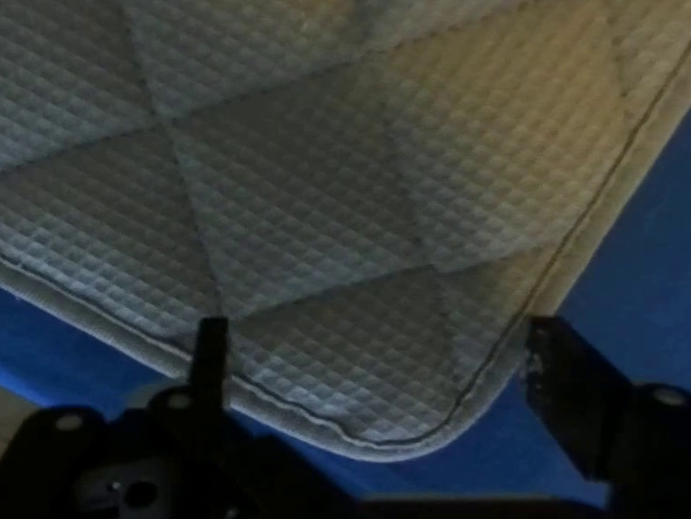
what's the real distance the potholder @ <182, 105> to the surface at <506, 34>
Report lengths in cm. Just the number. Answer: 8.1
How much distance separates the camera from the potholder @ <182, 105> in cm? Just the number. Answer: 16.3
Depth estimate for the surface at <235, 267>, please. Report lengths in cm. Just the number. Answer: 17.4
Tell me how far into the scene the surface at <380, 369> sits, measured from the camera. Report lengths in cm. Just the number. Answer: 18.3
